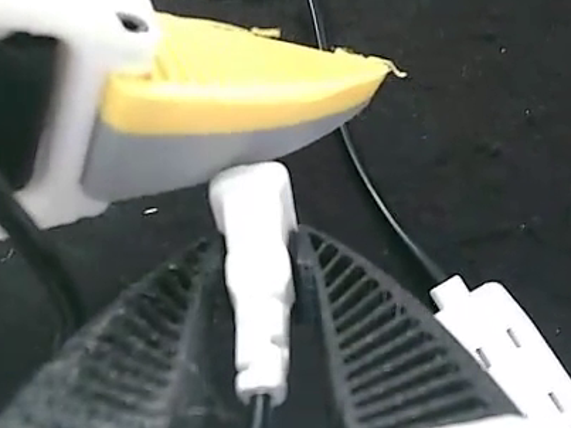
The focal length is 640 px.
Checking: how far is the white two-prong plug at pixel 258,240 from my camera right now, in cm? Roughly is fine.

Estimated at 12 centimetres.

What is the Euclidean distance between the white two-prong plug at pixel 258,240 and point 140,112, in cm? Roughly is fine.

3 centimetres or so.

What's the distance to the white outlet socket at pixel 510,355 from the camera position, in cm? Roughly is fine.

I'd say 20 centimetres.

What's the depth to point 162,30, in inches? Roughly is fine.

Point 162,30 sits about 4 inches away.

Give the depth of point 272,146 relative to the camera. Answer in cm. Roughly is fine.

12 centimetres from the camera.

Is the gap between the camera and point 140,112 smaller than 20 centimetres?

Yep

